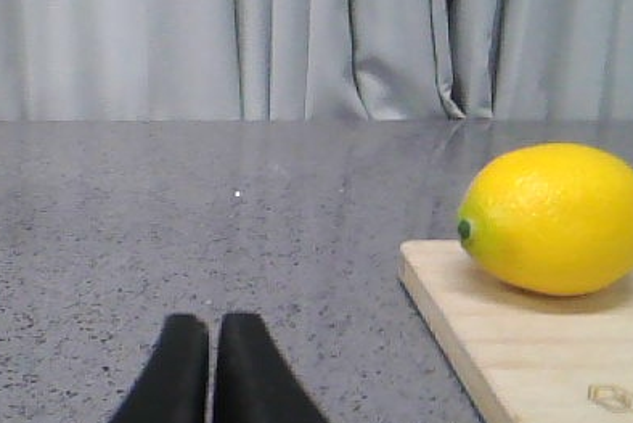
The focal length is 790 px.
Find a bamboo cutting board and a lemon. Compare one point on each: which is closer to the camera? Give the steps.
Bamboo cutting board: at (596, 390), depth ≈ 28.0 cm
Lemon: at (558, 216), depth ≈ 31.9 cm
Compare the depths: 28.0 < 31.9
Answer: bamboo cutting board
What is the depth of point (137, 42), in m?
0.70
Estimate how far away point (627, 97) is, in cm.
76.1
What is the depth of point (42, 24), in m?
0.70
